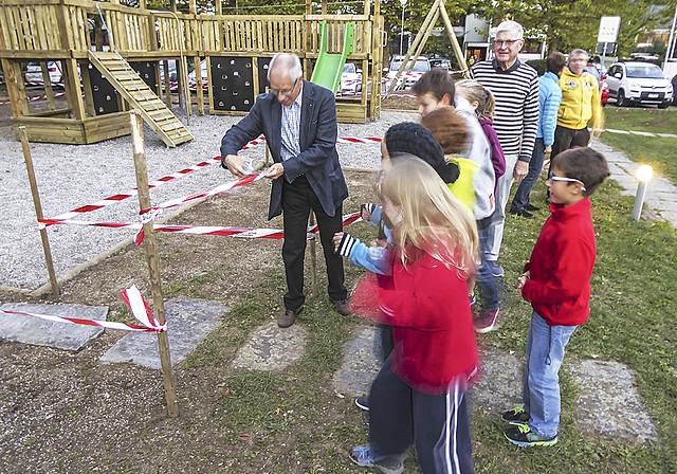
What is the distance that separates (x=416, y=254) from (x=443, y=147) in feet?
3.12

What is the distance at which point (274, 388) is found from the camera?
9.94ft

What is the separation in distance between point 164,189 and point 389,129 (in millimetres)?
6071

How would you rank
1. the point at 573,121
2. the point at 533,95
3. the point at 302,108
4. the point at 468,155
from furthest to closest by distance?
the point at 573,121 > the point at 533,95 > the point at 302,108 > the point at 468,155

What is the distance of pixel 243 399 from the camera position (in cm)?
293

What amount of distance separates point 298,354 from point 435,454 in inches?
62.3

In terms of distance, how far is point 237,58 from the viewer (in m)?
14.1

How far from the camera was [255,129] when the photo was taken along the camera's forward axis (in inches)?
140

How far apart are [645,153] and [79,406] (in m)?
11.5

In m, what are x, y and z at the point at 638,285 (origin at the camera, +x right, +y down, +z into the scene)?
(2.75, 0.44, 4.42)

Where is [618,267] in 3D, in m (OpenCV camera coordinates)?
(2.79, 0.30, 4.80)

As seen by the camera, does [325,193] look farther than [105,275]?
No

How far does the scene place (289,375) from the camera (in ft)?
10.4

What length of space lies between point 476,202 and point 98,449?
2501 millimetres

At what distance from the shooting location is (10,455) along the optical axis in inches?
99.2

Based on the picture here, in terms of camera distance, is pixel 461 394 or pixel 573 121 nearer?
pixel 461 394

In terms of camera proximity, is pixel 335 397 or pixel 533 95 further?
pixel 533 95

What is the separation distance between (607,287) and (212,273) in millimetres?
3686

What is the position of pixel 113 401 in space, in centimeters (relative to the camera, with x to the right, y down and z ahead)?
(-136, 100, 291)

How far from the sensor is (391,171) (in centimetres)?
184

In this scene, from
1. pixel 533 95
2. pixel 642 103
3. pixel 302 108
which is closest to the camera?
pixel 302 108

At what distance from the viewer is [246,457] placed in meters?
2.51

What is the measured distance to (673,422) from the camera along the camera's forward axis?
2732 mm
